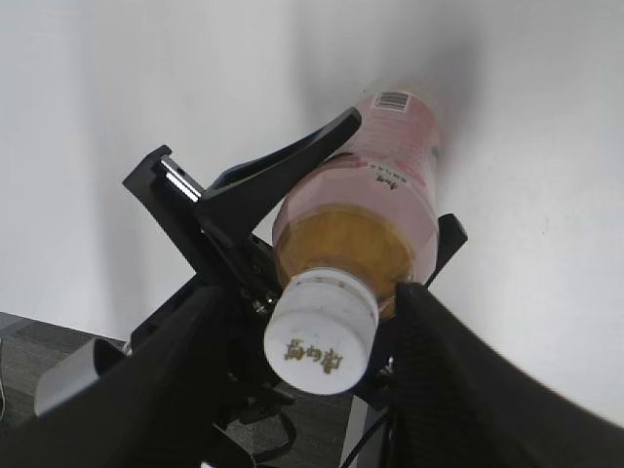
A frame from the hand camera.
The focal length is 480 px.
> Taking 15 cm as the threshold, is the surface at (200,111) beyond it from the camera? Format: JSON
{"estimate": true}
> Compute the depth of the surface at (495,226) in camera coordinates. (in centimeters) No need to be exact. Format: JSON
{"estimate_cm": 31}
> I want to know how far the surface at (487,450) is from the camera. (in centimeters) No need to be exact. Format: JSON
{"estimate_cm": 6}
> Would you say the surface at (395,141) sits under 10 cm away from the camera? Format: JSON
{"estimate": false}
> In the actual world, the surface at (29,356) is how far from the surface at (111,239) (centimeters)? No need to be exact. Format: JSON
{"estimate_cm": 141}
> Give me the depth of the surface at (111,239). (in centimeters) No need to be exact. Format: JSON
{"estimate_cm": 45}
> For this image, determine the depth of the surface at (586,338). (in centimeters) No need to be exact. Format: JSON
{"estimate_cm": 31}
